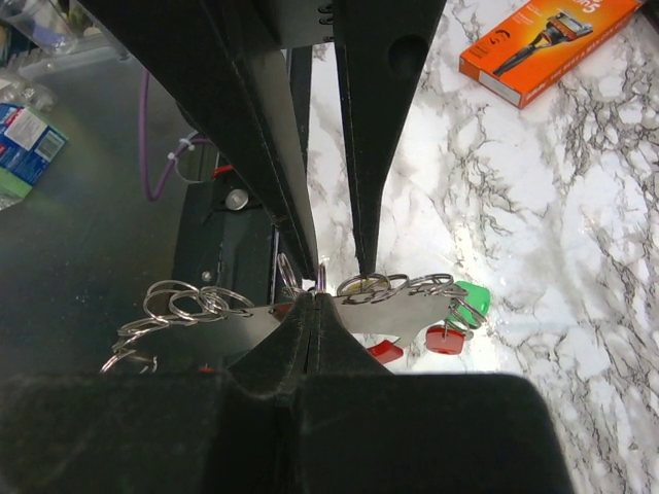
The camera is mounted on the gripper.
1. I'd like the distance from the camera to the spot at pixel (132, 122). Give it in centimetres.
62cm.
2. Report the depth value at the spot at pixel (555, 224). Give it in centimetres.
40cm.
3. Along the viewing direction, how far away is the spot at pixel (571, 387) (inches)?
13in.
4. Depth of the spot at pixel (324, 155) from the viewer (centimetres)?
50cm.
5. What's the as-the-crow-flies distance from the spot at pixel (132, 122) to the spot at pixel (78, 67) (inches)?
9in.
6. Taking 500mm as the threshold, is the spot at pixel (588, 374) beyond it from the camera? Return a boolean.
False
